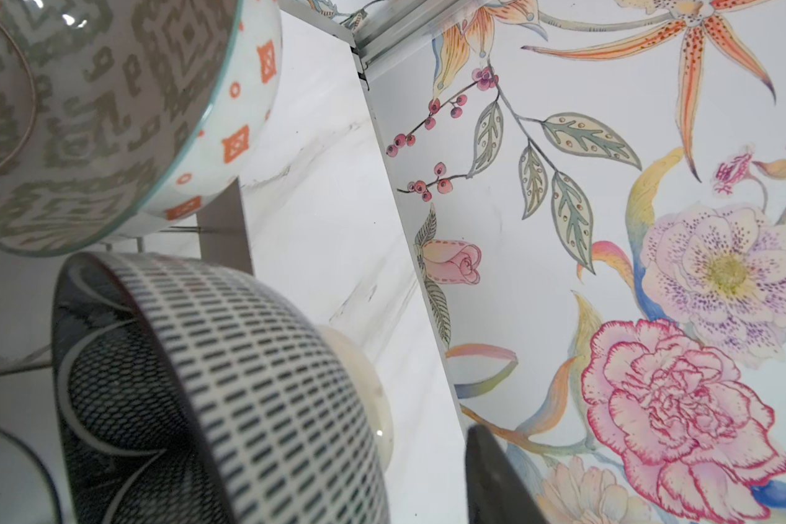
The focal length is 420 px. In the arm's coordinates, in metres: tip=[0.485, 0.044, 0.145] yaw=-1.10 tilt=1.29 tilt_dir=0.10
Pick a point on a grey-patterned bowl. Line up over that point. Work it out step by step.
Grey-patterned bowl: pixel (103, 52)
Spot straight below the gripper: (133, 489)
Error right in the picture ≈ -0.082 m
Error up in the picture ≈ 0.126 m
Picture right, in the arm's axes = (cos(yaw), sin(yaw)) = (cos(-1.10), sin(-1.10)) = (0.454, -0.891)
Picture up, in the arm's axes = (-sin(yaw), cos(yaw)) = (0.891, 0.454)
Move = error right × picture right + error up × picture up = -0.082 × (0.454, -0.891) + 0.126 × (0.891, 0.454) = (0.075, 0.130) m
Goal = tip + move = (0.485, 0.044) + (0.075, 0.130) = (0.560, 0.174) m
Length of the move = √(0.075² + 0.130²) = 0.150 m
Lined up before the move (within 0.02 m)? 0.150 ≥ 0.02, so no
